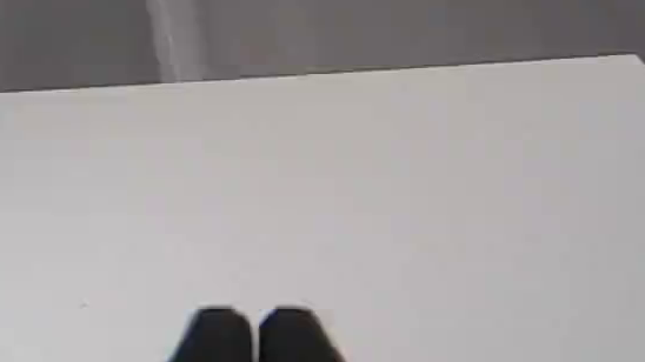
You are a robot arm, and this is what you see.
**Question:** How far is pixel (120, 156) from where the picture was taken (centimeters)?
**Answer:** 60.4 cm

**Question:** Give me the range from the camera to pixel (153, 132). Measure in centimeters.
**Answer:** 63.2 cm

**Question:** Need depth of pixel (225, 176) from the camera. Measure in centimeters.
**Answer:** 58.4 cm

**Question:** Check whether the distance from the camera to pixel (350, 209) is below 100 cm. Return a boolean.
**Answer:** true

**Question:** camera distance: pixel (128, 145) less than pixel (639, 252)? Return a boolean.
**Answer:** false

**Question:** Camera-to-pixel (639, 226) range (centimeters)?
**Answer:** 54.4 cm

